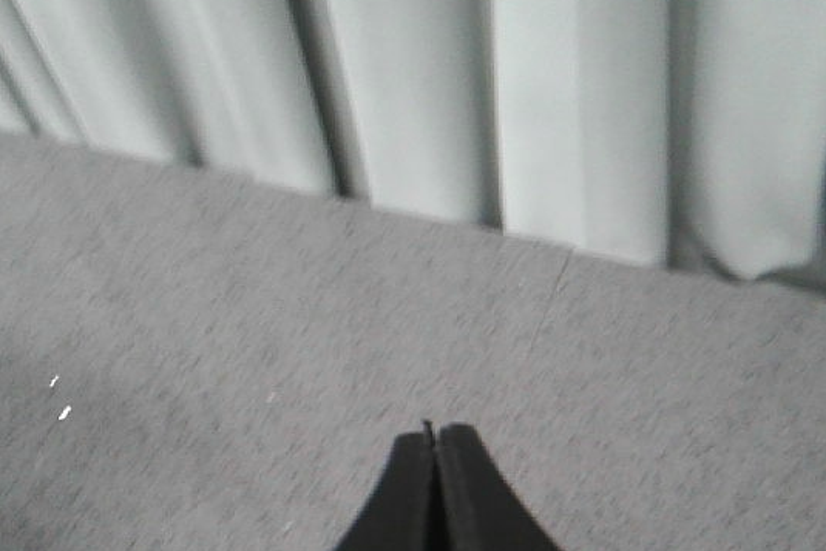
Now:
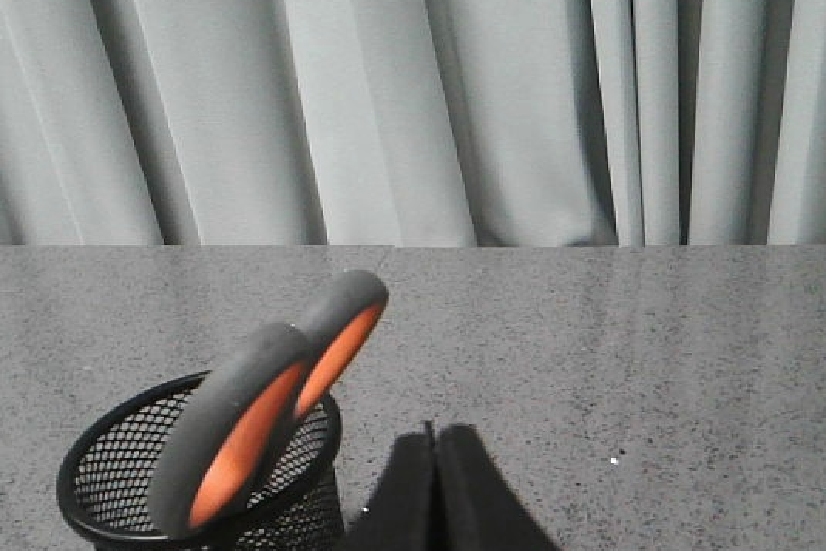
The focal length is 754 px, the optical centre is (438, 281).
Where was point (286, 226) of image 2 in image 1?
[462, 202]
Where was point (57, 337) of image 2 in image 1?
[243, 336]
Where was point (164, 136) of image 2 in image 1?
[342, 91]
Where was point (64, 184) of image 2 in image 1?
[240, 127]
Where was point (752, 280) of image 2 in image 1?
out of view
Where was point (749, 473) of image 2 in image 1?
out of view
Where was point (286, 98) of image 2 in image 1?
[478, 73]
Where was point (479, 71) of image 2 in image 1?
[715, 81]
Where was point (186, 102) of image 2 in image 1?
[369, 75]
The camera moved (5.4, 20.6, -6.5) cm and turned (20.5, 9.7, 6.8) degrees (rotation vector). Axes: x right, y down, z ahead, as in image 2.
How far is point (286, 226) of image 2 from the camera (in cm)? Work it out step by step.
Match in image 1: (462, 202)
Lens distortion: small
Corrected for the turn = (462, 202) rotated by (-20.5, -9.7, -6.8) degrees = (338, 482)
Parallax in y = 482 - 226 = 256 px
Pixels from centre = 482 - 281 = 201 px
Depth = (focal length * move down - pixels from centre * move ahead) / parallax = (754 * 20.6 - 201 * (-6.5)) / 256 = (15532.4 - (-1306.5)) / 256 = 16838.9 / 256 = 65.8 cm
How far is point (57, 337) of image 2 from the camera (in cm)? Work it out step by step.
Match in image 1: (243, 336)
Lens distortion: small
Corrected for the turn = (243, 336) rotated by (-20.5, -9.7, -6.8) degrees = (96, 678)
Parallax in y = 678 - 337 = 341 px
Pixels from centre = 678 - 281 = 397 px
Depth = (focal length * move down - pixels from centre * move ahead) / parallax = (754 * 20.6 - 397 * (-6.5)) / 341 = (15532.4 - (-2580.5)) / 341 = 18112.9 / 341 = 53.1 cm
